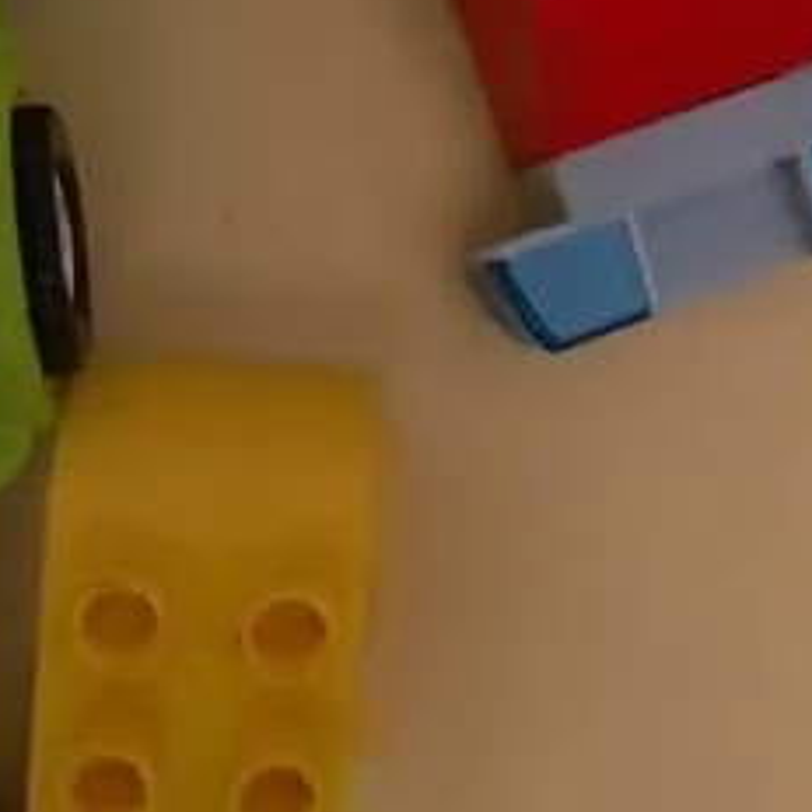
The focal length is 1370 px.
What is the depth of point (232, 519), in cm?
13.6
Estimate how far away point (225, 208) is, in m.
0.153
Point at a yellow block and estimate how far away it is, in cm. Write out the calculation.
Pixel: (201, 656)
Opposite edges: (41, 644), (358, 665)
Apparent size = √((358 − 41)² + (665 − 644)²) = 318 px
Physical size ≈ 3.1 cm
Distance from the camera = focal length × physical size / apparent size = 1370 × 3.1 / 318 = 13.4 cm
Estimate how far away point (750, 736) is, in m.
0.160
